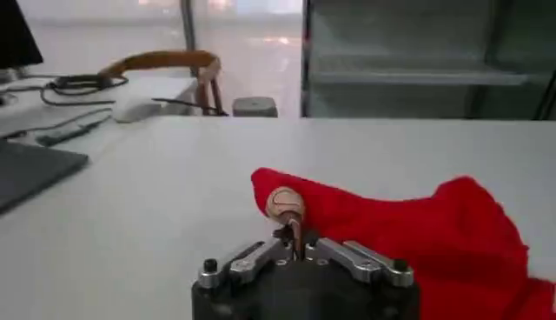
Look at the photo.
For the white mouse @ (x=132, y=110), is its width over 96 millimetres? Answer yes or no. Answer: no
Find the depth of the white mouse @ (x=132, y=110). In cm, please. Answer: 60 centimetres
